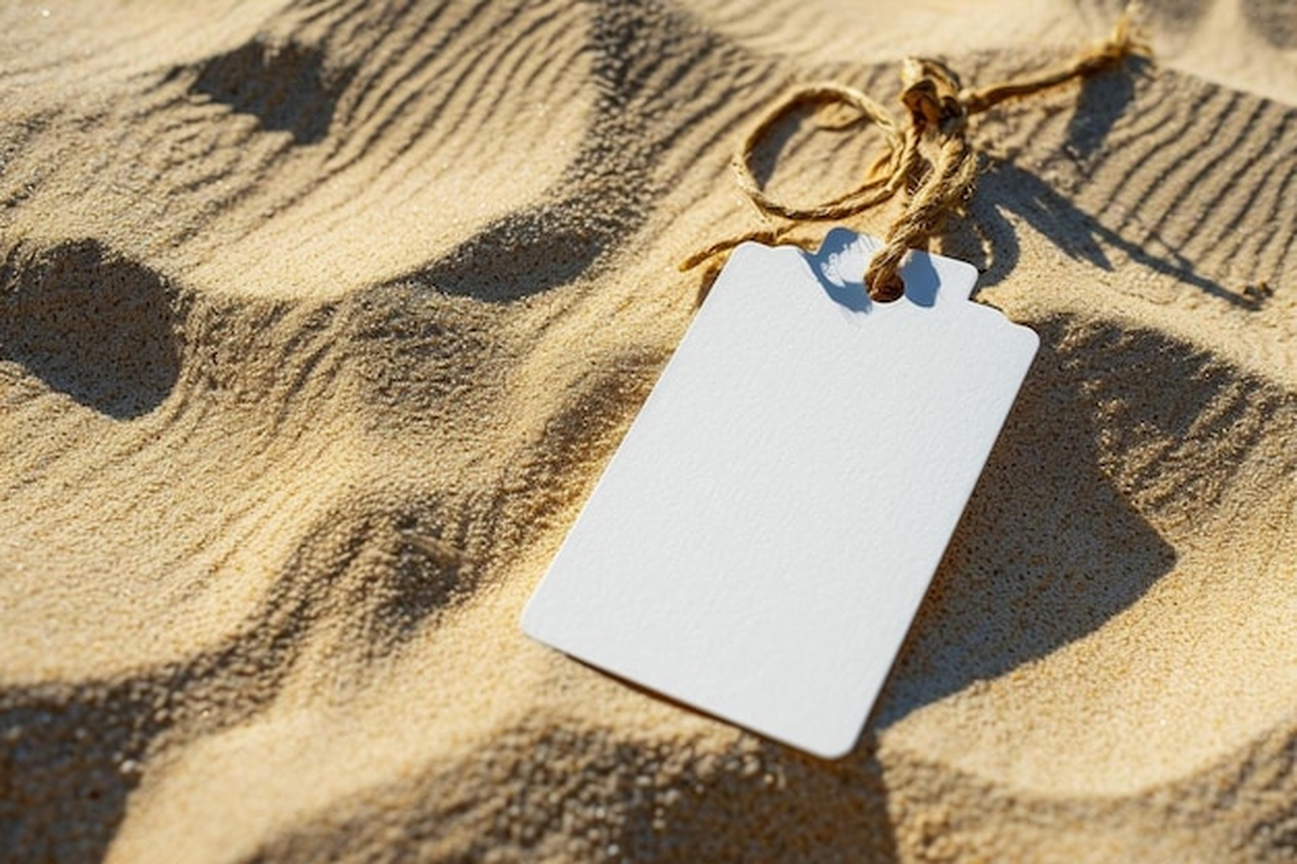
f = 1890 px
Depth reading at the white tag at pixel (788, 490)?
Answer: 11.0 inches
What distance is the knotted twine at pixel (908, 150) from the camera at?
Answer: 12.5 inches
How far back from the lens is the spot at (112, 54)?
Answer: 14.1 inches
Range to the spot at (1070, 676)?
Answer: 11.0 inches
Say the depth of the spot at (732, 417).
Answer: 11.3 inches
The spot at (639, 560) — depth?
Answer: 10.8 inches
